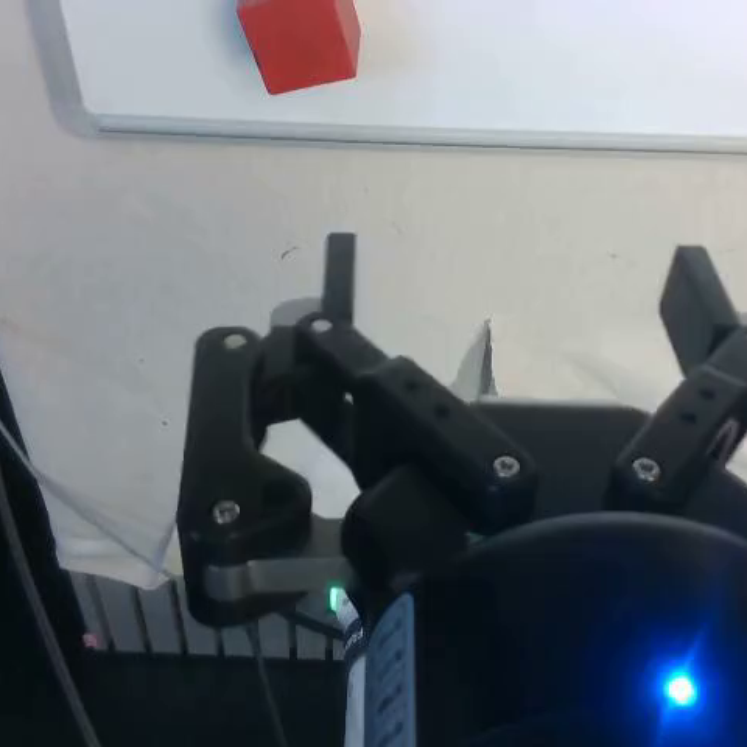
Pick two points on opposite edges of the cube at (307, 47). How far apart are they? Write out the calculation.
Actual span ≈ 5.7 cm
Edge pixels: (249, 47), (358, 47)
Span in pixels = 358 − 249 = 109 px
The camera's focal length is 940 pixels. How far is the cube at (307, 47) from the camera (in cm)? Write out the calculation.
Distance from the camera = focal length × actual span / span in pixels = 940 × 5.7 / 109 = 49.2 cm
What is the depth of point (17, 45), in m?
0.553
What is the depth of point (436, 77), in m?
0.558
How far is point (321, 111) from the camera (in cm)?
57.6
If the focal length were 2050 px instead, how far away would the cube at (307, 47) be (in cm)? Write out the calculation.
Distance from the camera = focal length × actual span / span in pixels = 2050 × 5.7 / 109 = 107.2 cm
